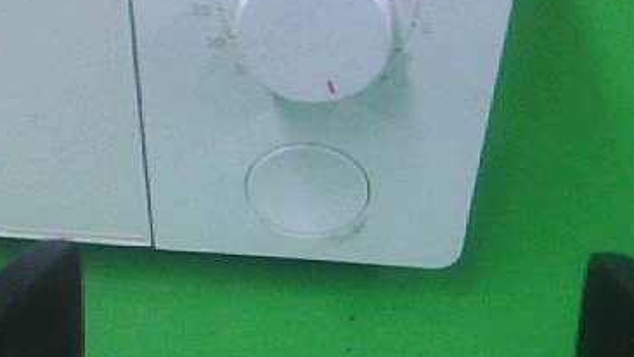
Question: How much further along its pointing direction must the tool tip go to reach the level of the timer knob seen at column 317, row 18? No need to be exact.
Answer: 8 centimetres

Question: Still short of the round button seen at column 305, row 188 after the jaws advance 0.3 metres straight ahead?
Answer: no

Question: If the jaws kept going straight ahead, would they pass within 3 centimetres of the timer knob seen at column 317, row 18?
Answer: yes

